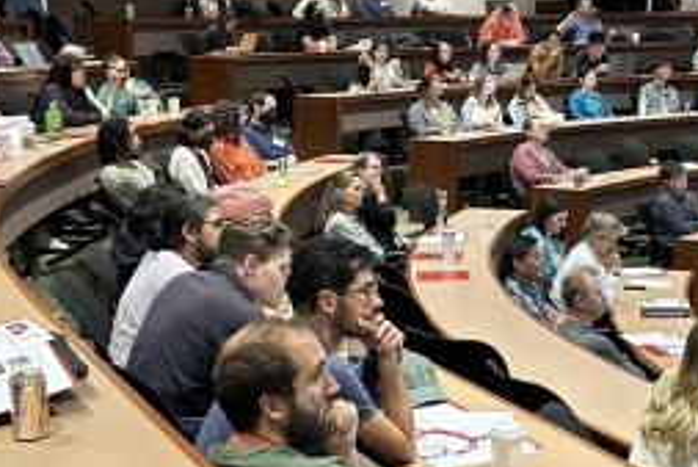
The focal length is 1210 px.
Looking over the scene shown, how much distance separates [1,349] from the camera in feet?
9.51

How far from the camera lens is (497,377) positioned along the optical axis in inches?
166

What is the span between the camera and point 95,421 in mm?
2608

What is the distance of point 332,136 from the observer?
1062cm

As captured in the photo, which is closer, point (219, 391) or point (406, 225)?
point (219, 391)

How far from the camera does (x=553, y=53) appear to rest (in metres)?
12.7

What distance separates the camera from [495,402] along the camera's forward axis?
3.86m

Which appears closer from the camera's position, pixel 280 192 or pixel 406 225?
pixel 280 192

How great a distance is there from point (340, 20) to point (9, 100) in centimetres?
509

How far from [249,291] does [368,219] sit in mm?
3888

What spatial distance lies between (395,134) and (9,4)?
4008 mm

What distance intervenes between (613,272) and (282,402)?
500 cm

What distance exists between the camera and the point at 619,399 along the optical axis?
176 inches

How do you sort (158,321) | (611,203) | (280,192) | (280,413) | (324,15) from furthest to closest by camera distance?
1. (324,15)
2. (611,203)
3. (280,192)
4. (158,321)
5. (280,413)

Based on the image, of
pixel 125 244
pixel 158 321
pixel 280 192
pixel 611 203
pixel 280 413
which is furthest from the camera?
pixel 611 203

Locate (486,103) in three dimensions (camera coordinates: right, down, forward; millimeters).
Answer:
(1273, -1194, 11079)

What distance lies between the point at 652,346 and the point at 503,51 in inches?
298

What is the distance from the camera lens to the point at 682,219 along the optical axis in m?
9.29

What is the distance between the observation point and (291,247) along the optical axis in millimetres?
4008

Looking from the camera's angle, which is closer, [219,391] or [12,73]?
[219,391]

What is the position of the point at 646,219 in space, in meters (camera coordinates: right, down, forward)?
(2.37, -0.11, 9.50)

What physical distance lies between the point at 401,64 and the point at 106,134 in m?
6.20

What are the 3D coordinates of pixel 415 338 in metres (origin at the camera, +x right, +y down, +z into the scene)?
(0.27, 0.42, 4.82)
